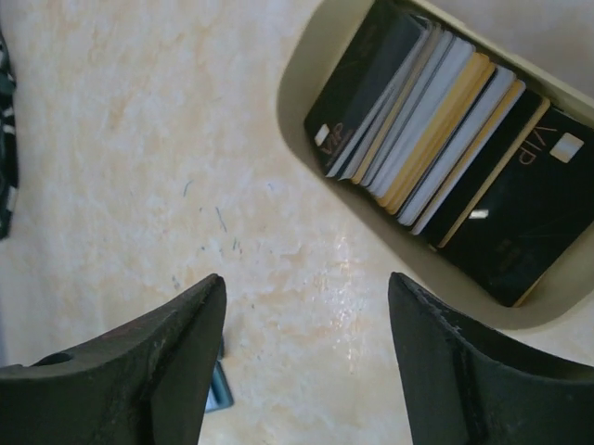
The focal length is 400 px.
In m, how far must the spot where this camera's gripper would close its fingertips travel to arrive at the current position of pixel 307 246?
0.14

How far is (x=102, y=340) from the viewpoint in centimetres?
8.8

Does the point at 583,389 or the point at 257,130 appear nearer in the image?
the point at 583,389

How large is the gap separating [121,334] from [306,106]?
0.592ft

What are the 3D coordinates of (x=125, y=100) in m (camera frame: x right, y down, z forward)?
(-0.182, -0.130, 0.435)

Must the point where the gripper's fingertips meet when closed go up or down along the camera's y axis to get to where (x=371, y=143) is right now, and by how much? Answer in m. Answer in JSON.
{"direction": "up", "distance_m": 0.062}

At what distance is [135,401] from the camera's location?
0.07 metres

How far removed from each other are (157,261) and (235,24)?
0.24 meters

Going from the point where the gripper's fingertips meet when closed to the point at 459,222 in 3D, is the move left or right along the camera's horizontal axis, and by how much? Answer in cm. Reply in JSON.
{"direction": "right", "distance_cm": 7.6}

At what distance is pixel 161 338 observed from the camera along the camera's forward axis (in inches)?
3.43

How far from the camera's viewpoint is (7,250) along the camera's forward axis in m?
0.77

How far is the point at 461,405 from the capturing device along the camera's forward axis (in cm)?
7.4

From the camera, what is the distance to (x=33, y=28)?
58.5cm

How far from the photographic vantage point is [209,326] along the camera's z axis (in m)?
0.12

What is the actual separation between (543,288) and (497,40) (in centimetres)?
12.4

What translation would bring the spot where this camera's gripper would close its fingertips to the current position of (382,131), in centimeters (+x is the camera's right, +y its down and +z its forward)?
(4.0, -6.8, 5.2)

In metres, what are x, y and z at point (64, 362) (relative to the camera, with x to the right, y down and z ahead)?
(-0.040, 0.024, 0.071)

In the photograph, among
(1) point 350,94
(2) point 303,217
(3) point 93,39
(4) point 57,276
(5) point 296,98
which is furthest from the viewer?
(4) point 57,276

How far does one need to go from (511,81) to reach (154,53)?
0.34 m

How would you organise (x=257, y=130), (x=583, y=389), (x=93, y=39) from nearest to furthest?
1. (x=583, y=389)
2. (x=257, y=130)
3. (x=93, y=39)

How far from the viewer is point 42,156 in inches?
23.94

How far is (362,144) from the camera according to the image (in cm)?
20.8

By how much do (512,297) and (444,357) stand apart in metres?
0.12

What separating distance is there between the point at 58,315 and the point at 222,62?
0.50 metres

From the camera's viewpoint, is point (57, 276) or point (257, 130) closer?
point (257, 130)

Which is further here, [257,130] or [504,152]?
[257,130]

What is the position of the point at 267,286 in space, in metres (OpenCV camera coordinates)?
(-0.023, 0.051, 0.318)
